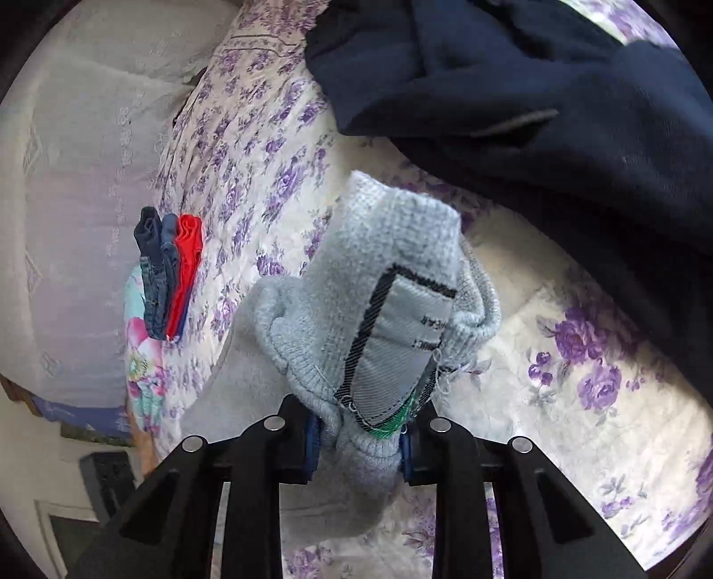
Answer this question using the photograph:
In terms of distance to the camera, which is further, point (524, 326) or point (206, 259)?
point (206, 259)

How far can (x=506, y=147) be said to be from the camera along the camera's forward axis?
6.7cm

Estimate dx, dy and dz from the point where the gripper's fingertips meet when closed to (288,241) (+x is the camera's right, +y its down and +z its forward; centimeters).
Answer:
(-5.2, -8.3, 6.9)

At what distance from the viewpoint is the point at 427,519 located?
92 millimetres

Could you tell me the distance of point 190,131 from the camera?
43.9cm

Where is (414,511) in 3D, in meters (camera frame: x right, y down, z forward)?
(0.026, 0.095, 0.097)

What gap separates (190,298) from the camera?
0.41 meters

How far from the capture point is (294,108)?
0.797 ft

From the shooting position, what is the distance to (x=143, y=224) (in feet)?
1.17

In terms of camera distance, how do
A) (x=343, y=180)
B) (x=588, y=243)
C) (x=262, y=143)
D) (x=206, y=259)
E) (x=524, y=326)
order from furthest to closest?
(x=206, y=259) > (x=262, y=143) > (x=343, y=180) > (x=524, y=326) > (x=588, y=243)

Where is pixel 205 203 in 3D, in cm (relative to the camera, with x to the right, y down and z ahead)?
(-29.8, -19.6, 45.6)

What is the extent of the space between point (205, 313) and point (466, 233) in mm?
337

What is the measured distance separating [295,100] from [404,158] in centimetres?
21.5

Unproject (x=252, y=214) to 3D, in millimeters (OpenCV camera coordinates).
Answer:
(-107, -91, 258)

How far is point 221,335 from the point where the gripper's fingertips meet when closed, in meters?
0.21

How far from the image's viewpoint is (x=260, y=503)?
0.157 ft

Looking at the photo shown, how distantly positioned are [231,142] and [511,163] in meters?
0.49

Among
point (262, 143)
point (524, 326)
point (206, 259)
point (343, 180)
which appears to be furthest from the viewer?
point (206, 259)

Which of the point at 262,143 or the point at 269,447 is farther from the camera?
the point at 262,143

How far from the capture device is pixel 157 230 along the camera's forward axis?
1.189 feet

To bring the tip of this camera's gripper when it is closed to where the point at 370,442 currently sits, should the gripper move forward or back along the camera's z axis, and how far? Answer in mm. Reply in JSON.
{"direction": "back", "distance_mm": 47}

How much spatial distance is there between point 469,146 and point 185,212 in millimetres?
643

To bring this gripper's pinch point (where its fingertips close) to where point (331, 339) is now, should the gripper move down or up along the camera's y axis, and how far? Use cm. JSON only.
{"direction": "up", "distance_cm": 2.6}

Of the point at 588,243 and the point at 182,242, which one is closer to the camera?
the point at 588,243

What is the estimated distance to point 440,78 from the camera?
74mm
